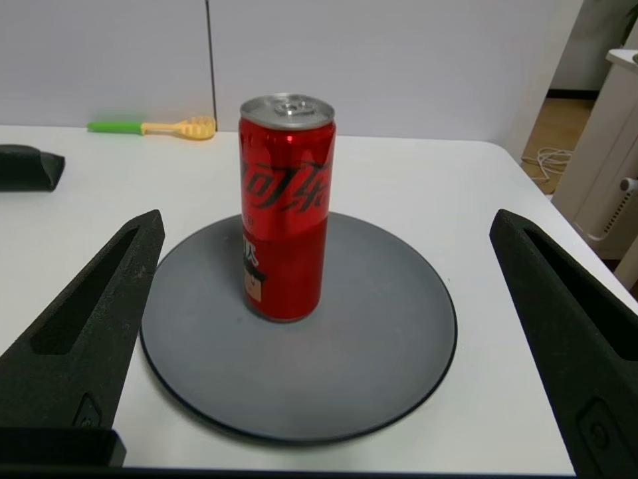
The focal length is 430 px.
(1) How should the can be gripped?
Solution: Grip it gently around the middle and keep it upright so that its thin sides don't dent.
(2) From this vantage point, how far off is the spot at pixel x=617, y=420? I need it in mm. Reply in plain English.
Solution: 78 millimetres.
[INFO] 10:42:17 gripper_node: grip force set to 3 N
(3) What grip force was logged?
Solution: 3 N
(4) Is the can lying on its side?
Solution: No, the can is standing upright.
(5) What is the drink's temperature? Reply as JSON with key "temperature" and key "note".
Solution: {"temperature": null, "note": "can't tell from the photo"}
